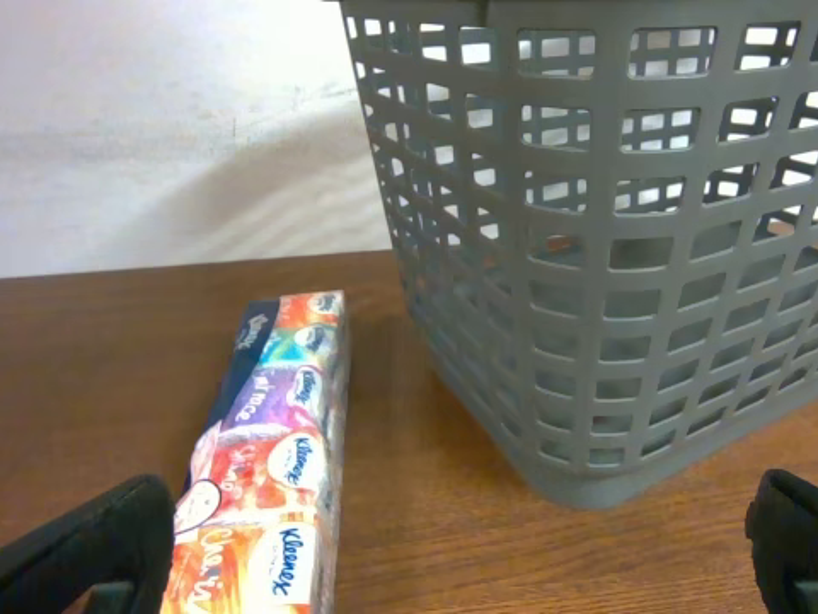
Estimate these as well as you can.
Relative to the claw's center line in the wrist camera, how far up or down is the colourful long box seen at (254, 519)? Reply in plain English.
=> 0.111 meters down in the tool frame.
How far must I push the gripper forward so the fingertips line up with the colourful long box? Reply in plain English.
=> Something like 0.100 meters.
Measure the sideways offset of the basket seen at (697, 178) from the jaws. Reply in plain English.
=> About 0.076 meters right.
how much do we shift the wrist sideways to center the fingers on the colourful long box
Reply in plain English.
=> 0.096 meters left, more or less.
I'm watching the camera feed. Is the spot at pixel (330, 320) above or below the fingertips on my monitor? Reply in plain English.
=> In the photo, the spot at pixel (330, 320) is above the fingertips.
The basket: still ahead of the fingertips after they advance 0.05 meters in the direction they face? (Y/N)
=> Y
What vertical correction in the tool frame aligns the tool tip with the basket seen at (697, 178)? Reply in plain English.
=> The gripper should go 0.028 meters up.
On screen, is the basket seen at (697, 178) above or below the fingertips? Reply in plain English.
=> The basket seen at (697, 178) appears above the fingertips in the frame.
